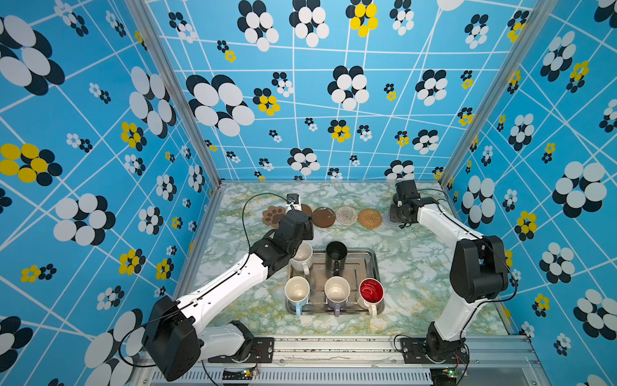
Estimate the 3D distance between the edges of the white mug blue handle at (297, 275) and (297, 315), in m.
0.123
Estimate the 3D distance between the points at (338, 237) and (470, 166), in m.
0.675
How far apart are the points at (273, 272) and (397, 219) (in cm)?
51.7
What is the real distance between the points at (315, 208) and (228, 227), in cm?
40.5
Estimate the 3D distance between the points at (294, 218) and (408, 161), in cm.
81.9
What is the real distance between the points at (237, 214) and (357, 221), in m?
0.555
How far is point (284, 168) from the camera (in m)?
1.206
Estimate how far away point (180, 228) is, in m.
0.960
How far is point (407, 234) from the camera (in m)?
1.030
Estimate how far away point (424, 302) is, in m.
0.850
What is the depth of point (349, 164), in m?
1.202
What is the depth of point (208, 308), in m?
0.436
